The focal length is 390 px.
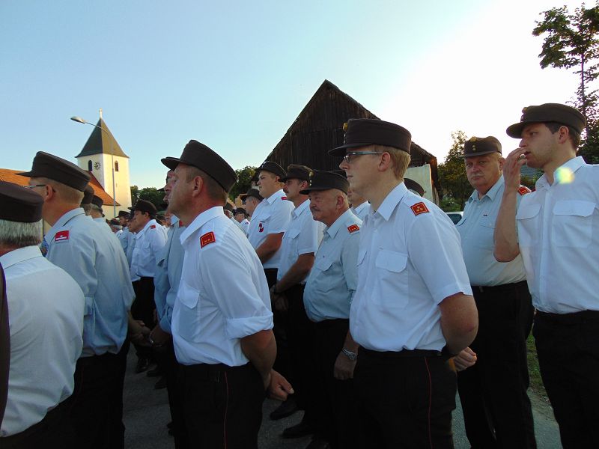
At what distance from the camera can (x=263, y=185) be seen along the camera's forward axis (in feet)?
17.5

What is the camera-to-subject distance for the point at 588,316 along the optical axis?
7.14 ft

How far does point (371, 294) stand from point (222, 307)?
30.6 inches

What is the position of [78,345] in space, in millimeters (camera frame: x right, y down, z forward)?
(-1289, 707, 2271)

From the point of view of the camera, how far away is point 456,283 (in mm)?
1813

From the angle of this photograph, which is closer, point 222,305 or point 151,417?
point 222,305

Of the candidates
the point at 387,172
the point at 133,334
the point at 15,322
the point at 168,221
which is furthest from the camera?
the point at 168,221

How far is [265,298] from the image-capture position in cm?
231

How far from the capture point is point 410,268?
6.39 ft

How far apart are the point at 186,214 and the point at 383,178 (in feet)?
3.98

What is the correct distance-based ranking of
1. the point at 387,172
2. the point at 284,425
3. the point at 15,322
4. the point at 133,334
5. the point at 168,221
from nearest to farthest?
the point at 15,322, the point at 387,172, the point at 133,334, the point at 284,425, the point at 168,221

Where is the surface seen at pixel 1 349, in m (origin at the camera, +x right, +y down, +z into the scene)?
(-1.02, 0.43, 1.33)

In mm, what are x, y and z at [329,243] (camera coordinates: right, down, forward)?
(260, 163, 3326)

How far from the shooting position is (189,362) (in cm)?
215

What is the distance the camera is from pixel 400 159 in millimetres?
2270

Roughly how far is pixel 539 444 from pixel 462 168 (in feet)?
105

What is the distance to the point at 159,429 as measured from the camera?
13.5ft

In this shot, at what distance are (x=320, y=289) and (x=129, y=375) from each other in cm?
430

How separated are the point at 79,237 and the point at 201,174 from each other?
117cm

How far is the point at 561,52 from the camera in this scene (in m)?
16.4

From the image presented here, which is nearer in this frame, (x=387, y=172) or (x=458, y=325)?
(x=458, y=325)

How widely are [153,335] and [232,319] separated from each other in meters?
1.36

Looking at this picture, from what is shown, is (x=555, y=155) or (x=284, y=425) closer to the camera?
(x=555, y=155)
